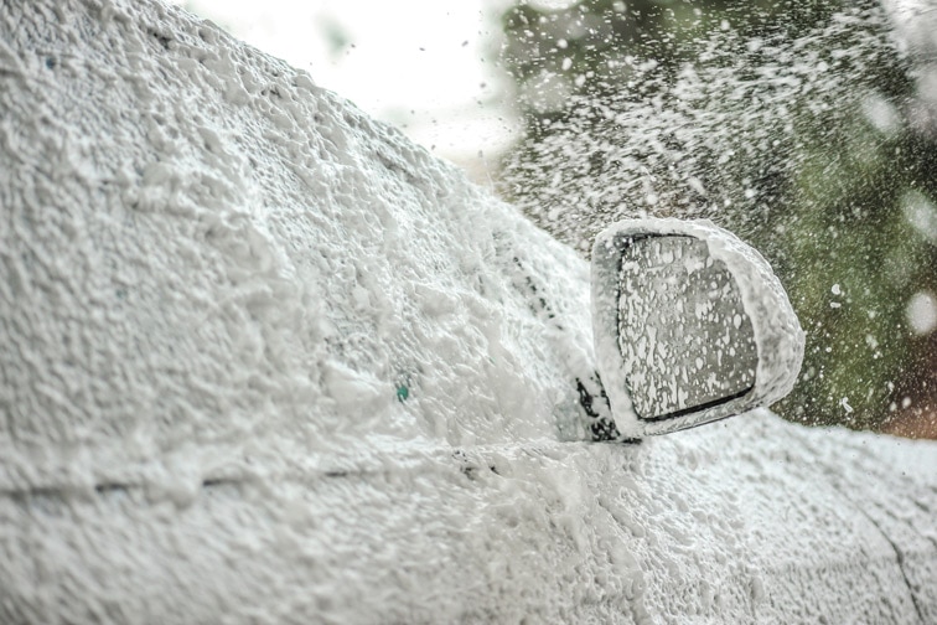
[request] between the mirror glass and the point at column 43, row 104 which is further from camera
[reply] Looks like the mirror glass.
[request] i need the depth for the mirror housing
[reply] Roughly 678mm.
[request] Kindly provide the distance between the mirror glass at column 682, row 329 and the mirror housing at column 687, row 326.
[reply] About 5mm apart.
